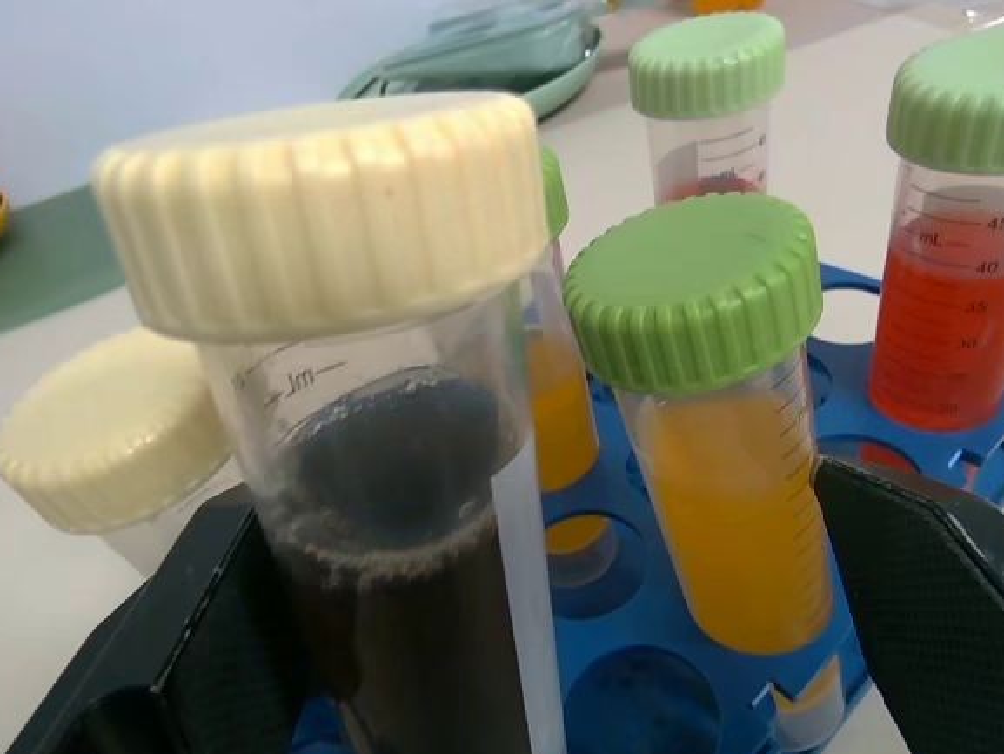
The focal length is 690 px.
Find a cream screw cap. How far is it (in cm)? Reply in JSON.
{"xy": [369, 213], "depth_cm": 4.6}
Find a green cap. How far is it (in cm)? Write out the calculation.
Location: (691, 296)
Edges: (569, 316), (817, 274)
Apparent size = √((817 − 569)² + (316 − 274)²) = 252 px
Physical size ≈ 3.2 cm
Depth = focal length × physical size ÷ apparent size = 690 × 3.2 ÷ 252 = 8.8 cm
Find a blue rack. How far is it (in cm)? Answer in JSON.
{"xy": [644, 740], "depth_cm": 12.6}
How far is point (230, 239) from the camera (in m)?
0.046
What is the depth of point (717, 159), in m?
0.160
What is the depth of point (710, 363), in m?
0.086
